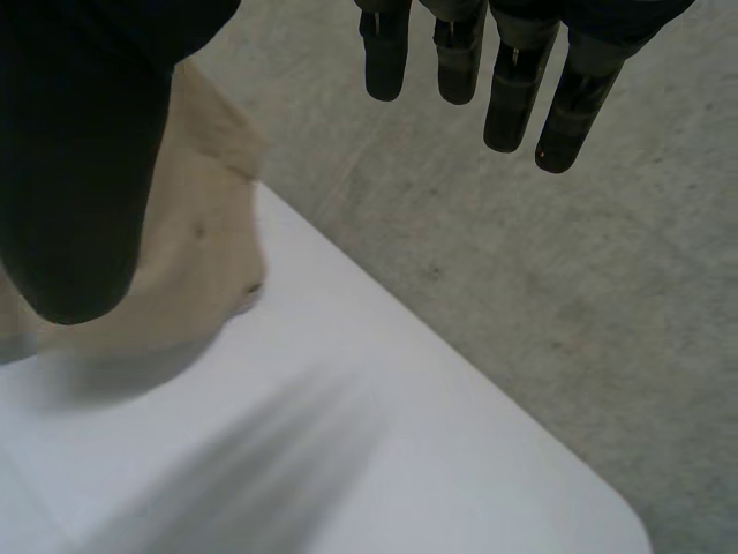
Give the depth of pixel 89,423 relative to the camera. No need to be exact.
29 cm
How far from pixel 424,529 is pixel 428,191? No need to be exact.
45 cm
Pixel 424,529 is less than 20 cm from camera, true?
No
